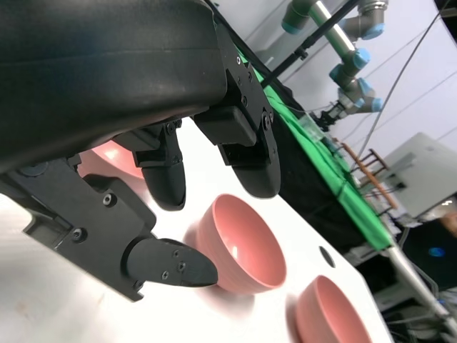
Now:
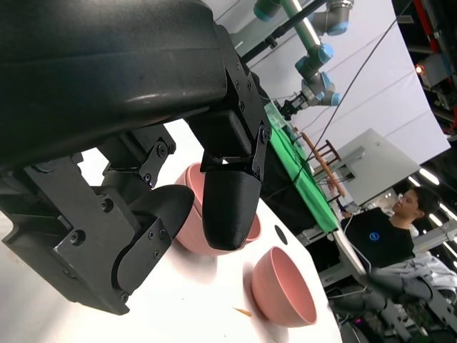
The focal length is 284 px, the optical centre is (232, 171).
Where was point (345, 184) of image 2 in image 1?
[396, 194]
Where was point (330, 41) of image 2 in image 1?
[365, 45]
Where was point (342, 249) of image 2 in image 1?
[399, 267]
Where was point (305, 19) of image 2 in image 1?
[336, 26]
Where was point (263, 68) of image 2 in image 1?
[296, 82]
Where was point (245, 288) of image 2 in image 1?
[288, 322]
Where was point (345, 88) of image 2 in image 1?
[386, 92]
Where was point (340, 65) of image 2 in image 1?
[378, 69]
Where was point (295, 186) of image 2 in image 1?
[339, 201]
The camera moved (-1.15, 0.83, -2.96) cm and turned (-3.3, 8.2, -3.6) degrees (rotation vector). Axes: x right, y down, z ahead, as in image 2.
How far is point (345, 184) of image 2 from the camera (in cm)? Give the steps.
Match in image 1: (396, 194)
Lens distortion: small
Corrected for the turn = (396, 194) rotated by (3.3, -8.2, 3.6) degrees = (344, 185)
Disparity in x = 344 - 345 = -1 px, too small to triangulate
Depth ~ 170.7 cm
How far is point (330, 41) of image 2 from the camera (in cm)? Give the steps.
Match in image 1: (365, 45)
Lens distortion: small
Corrected for the turn = (365, 45) rotated by (3.3, -8.2, 3.6) degrees = (329, 40)
Disparity in x = 329 - 330 = -1 px, too small to triangulate
Depth ~ 207.0 cm
